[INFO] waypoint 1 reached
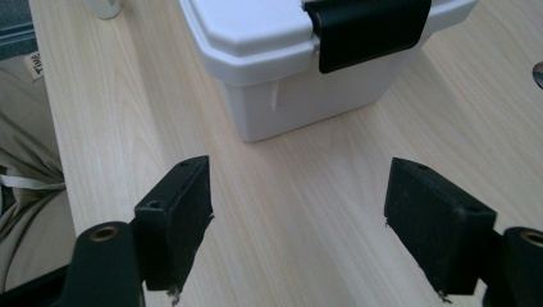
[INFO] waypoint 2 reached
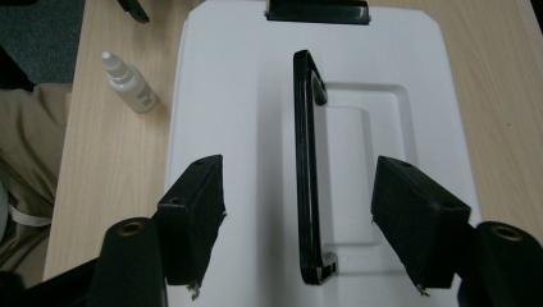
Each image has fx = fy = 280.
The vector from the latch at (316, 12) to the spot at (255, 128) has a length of 97 mm.
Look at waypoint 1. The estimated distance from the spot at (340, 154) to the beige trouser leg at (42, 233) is 349 mm.
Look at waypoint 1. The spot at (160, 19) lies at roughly 315 mm from the camera.
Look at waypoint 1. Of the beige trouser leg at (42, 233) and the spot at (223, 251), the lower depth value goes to the spot at (223, 251).
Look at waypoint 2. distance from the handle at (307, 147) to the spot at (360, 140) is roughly 55 mm
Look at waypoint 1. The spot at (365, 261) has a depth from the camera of 239 mm.
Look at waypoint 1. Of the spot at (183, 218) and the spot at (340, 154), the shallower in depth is the spot at (183, 218).
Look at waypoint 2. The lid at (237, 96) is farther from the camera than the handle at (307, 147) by 42 mm.
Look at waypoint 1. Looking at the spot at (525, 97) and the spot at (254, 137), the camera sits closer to the spot at (254, 137).
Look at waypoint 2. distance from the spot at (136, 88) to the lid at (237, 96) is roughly 155 mm
